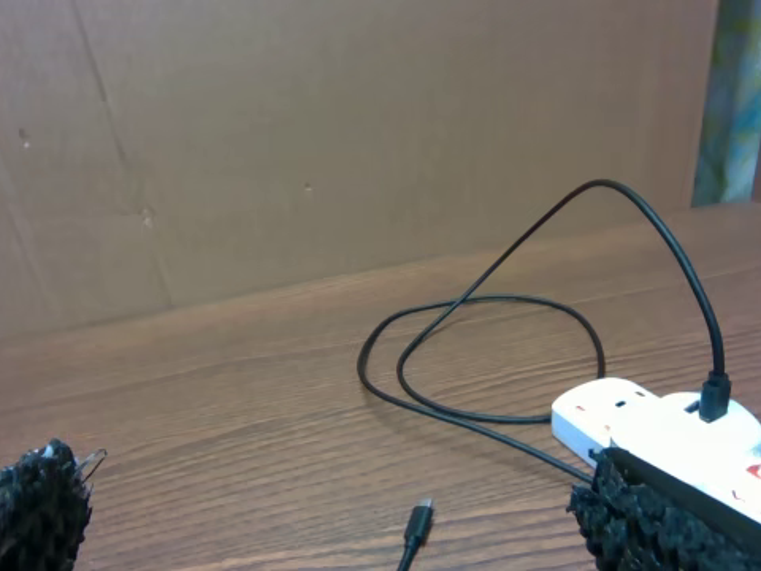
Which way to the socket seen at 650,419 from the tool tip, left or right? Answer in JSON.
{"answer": "right"}
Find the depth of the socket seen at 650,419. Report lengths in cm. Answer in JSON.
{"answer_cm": 26.8}
